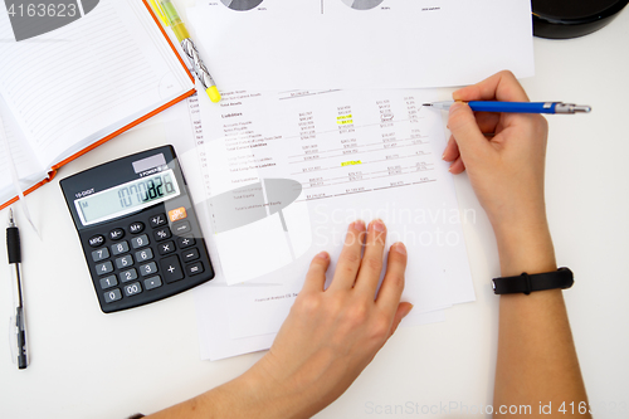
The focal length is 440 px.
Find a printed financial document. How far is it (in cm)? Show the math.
Pixel: (316, 200)
Opposite edges: (213, 245), (442, 152)
Size in pixels = √((442 − 213)² + (245 − 152)²) = 247 px
Physical size ≈ 22.1 cm
Distance = focal length × physical size / size in pixels = 440 × 22.1 / 247 = 39.4 cm
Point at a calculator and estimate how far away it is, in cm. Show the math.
Pixel: (137, 229)
Opposite edges: (115, 160), (160, 298)
Size in pixels = √((160 − 115)² + (298 − 160)²) = 145 px
Physical size ≈ 12.4 cm
Distance = focal length × physical size / size in pixels = 440 × 12.4 / 145 = 37.6 cm
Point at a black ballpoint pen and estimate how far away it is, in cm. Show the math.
Pixel: (16, 288)
Opposite edges: (10, 209), (23, 369)
Size in pixels = √((23 − 10)² + (369 − 209)²) = 161 px
Physical size ≈ 13.8 cm
Distance = focal length × physical size / size in pixels = 440 × 13.8 / 161 = 37.7 cm
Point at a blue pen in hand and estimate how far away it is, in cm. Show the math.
Pixel: (517, 107)
Opposite edges: (424, 105), (590, 108)
Size in pixels = √((590 − 424)² + (108 − 105)²) = 166 px
Physical size ≈ 13.1 cm
Distance = focal length × physical size / size in pixels = 440 × 13.1 / 166 = 34.7 cm
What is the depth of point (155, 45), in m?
0.39
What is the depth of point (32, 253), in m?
0.39
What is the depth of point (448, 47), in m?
0.41
